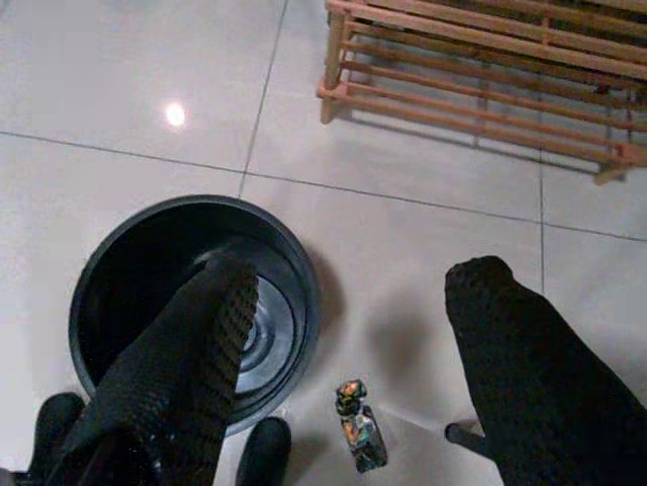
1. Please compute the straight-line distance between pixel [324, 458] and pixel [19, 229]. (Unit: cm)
about 63.7 centimetres
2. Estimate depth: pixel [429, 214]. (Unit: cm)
about 74.7 centimetres
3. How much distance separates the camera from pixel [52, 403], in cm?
about 60.2 centimetres
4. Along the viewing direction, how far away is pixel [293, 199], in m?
about 0.742 metres
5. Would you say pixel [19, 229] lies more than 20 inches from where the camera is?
yes
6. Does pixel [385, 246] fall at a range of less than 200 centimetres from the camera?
yes
